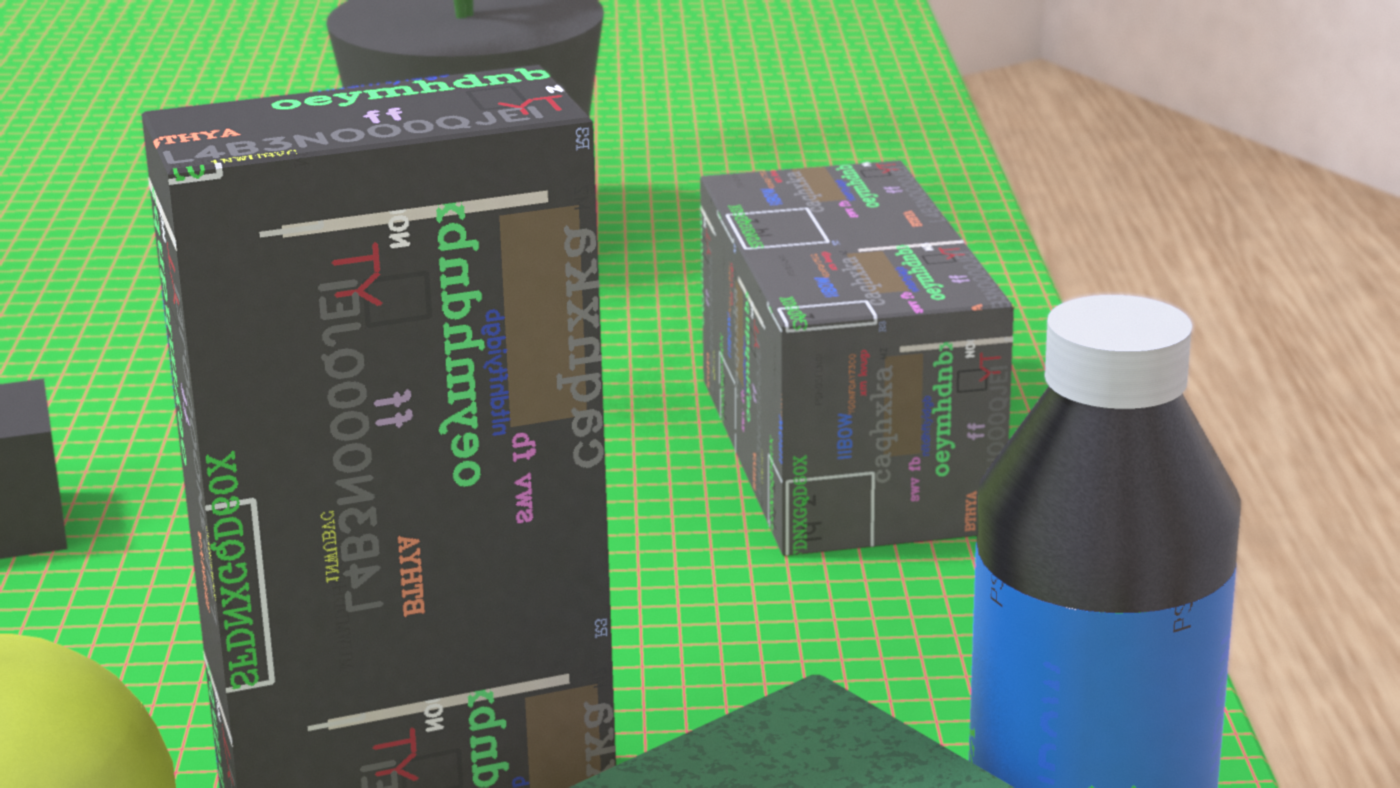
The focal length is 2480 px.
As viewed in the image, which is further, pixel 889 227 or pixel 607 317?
pixel 607 317

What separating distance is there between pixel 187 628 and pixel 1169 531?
29.0 centimetres

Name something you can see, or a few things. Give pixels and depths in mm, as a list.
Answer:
- box (852, 354): 686 mm

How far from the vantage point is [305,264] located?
502mm

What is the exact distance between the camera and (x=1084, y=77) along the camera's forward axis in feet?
13.464

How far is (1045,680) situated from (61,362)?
1.412ft

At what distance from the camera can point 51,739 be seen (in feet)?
1.649

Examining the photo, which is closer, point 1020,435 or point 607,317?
point 1020,435

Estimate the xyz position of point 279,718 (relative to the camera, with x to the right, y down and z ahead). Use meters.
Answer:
(-0.092, 0.071, 0.542)

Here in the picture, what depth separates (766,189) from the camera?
2.541 ft

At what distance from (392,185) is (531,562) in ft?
0.312

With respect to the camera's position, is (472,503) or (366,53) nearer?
(472,503)

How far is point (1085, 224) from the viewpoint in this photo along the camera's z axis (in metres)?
3.498

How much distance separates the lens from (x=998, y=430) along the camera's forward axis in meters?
0.705

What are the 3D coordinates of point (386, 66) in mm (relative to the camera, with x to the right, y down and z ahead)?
(-108, -113, 857)

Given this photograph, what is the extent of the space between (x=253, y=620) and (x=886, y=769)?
0.465 feet

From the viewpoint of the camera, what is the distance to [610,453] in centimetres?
77.2

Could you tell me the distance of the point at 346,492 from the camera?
0.526 m
